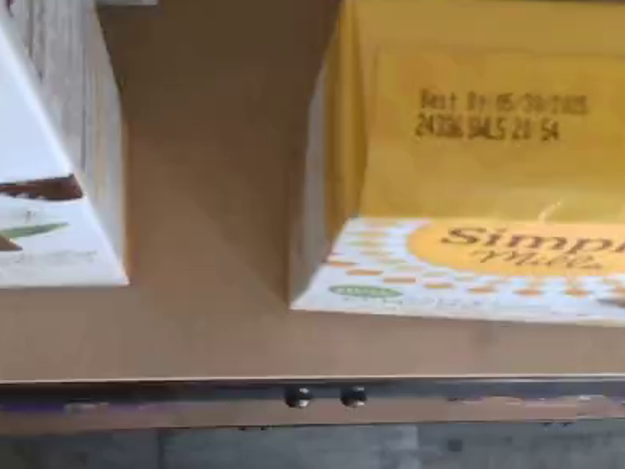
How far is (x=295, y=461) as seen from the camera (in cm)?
100.5

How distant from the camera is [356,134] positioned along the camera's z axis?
18.0 cm

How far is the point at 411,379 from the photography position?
12.14 inches

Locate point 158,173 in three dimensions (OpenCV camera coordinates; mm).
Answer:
(-49, -20, 308)

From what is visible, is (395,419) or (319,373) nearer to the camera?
(319,373)

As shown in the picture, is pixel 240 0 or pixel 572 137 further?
pixel 240 0

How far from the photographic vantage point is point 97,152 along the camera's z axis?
213mm

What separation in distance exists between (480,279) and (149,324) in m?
0.12

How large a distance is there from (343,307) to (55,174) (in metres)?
0.12

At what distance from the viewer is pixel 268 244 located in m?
0.31

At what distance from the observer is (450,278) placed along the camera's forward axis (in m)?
0.23

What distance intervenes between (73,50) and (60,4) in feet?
0.05

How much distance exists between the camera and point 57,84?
157 mm

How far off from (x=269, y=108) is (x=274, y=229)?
0.132 ft

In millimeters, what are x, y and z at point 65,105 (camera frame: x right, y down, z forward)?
(-42, -22, 165)

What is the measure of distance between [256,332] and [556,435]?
80.5 cm

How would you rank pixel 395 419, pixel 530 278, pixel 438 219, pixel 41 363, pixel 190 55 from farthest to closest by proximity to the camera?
pixel 395 419 → pixel 190 55 → pixel 41 363 → pixel 530 278 → pixel 438 219

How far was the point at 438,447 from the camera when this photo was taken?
1.02m

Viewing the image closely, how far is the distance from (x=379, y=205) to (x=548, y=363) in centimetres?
15.4

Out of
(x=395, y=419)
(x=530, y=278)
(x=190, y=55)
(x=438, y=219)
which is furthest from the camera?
(x=395, y=419)

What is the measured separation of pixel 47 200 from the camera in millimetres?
191

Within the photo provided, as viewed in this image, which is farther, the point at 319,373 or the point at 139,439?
the point at 139,439

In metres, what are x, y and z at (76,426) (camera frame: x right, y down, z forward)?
(-0.231, 0.188, 0.939)
